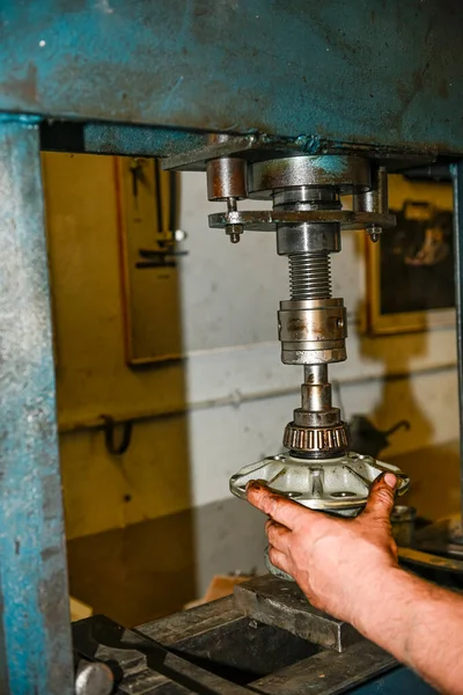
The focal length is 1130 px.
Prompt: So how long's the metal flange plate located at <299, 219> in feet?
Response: About 0.6 feet.

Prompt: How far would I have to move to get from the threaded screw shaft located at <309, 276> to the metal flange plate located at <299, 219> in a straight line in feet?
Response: ~0.2 feet

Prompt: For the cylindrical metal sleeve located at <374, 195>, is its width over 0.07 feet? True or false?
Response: true

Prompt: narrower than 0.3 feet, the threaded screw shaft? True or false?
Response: true

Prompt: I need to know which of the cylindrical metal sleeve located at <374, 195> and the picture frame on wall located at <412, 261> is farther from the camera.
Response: Looks like the picture frame on wall.

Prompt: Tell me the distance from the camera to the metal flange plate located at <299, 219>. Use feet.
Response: Depth: 3.8 feet.

